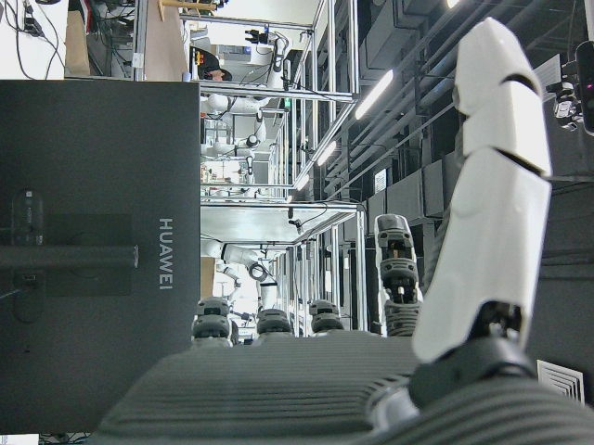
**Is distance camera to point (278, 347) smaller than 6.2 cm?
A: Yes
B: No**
B

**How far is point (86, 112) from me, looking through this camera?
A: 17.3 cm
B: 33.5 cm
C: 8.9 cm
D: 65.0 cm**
D

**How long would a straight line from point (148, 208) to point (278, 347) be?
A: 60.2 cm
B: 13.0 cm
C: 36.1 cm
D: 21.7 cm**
A

